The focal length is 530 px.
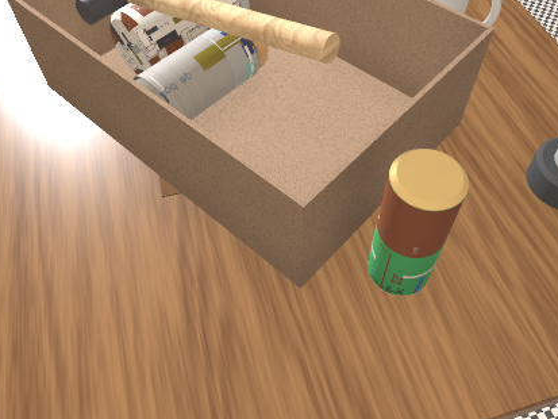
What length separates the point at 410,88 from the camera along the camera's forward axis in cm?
57.4

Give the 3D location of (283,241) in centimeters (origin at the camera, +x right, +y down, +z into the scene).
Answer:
(0.3, 2.5, 41.6)

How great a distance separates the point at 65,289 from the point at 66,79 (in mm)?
219

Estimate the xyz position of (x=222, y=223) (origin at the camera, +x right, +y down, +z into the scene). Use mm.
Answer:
(-52, 13, 488)

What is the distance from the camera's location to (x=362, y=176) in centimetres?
41.4

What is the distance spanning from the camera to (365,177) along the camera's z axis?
1.380 ft

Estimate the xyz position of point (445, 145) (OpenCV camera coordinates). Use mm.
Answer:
(172, -67, 546)

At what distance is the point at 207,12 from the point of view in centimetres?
48.1

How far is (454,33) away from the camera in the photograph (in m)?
0.490

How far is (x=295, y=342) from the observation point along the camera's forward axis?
0.429 metres

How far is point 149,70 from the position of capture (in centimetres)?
51.7

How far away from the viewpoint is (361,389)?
16.00 inches

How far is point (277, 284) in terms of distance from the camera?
18.04 inches
